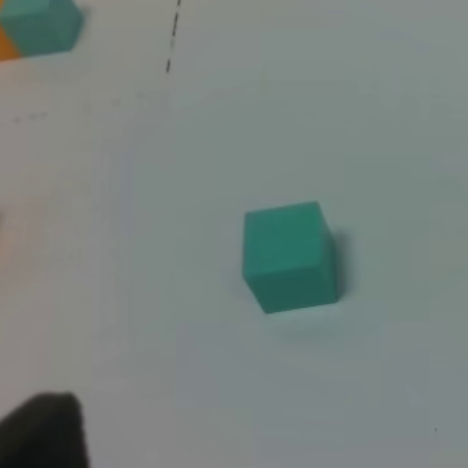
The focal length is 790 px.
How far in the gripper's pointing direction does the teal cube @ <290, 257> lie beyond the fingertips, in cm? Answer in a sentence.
The remaining forward travel before the fingers are even with the teal cube @ <290, 257> is 26 cm.
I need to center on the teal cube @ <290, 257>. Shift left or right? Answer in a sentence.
From the hand's current position, the teal cube @ <290, 257> is to the left.
